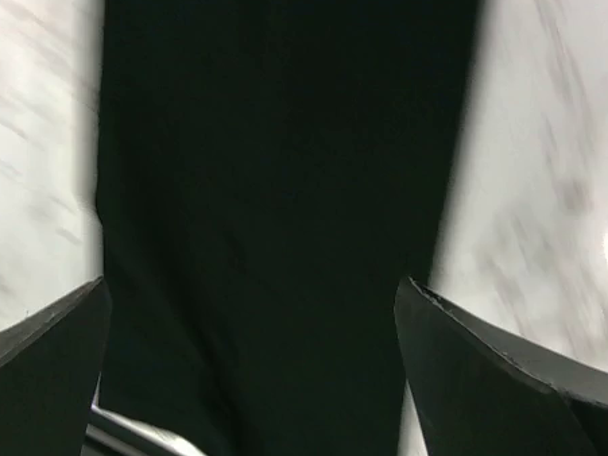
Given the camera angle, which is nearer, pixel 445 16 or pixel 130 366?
pixel 445 16

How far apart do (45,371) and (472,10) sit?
0.739 feet

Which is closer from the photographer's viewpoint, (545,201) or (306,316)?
(545,201)

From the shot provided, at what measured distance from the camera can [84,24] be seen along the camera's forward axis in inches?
13.47

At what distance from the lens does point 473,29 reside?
24.2cm

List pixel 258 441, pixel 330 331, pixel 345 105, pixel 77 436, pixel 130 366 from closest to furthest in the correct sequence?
pixel 77 436, pixel 345 105, pixel 330 331, pixel 258 441, pixel 130 366

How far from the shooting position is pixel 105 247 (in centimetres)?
36.9

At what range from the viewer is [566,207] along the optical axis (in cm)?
24.3

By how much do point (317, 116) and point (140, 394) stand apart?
0.787 ft

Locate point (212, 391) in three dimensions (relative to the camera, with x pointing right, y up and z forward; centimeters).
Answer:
(-6.1, -10.9, 34.6)

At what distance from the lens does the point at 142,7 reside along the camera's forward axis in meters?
0.317

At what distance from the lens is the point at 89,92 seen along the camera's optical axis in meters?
0.351

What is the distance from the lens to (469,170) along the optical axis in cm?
25.7

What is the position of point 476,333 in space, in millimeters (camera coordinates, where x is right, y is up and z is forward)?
(33, -21, 106)

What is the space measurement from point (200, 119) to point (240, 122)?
29 mm

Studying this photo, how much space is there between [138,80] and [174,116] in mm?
37

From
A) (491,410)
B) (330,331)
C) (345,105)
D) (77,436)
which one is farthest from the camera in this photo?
(330,331)

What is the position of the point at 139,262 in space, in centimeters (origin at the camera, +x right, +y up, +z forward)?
(-11.4, -2.4, 35.6)

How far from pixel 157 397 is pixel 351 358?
155 mm

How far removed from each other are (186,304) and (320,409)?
10.8 centimetres

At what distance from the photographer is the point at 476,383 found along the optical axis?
3.90 inches

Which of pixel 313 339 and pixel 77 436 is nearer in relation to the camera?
pixel 77 436

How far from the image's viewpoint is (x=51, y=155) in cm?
37.8
